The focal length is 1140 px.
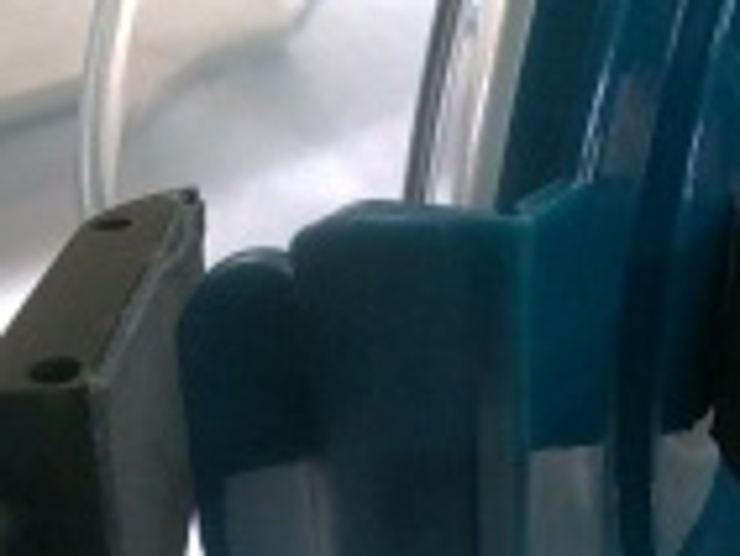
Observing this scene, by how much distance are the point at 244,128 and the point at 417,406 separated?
48 mm

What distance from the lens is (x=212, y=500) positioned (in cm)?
11.2

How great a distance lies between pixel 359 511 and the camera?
101mm

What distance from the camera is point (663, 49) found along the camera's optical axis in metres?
0.099

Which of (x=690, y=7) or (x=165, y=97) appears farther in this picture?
(x=165, y=97)

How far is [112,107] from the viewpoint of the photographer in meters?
0.155

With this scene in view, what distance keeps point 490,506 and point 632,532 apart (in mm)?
25

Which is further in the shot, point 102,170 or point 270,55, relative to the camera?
point 102,170

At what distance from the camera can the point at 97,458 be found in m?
0.079

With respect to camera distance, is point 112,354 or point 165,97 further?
point 165,97

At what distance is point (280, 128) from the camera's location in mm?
125

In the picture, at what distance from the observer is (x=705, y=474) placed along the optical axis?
129mm

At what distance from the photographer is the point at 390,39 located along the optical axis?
112 mm

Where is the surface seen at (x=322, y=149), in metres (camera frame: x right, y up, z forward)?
(-0.005, 0.013, 0.119)

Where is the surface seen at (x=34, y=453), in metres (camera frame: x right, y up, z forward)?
(-0.023, -0.012, 0.079)

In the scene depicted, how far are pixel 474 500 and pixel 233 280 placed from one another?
2.9 cm

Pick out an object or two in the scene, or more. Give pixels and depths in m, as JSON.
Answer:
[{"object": "teal latch", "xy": [411, 469], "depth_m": 0.098}]

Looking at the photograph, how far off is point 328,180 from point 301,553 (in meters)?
0.038
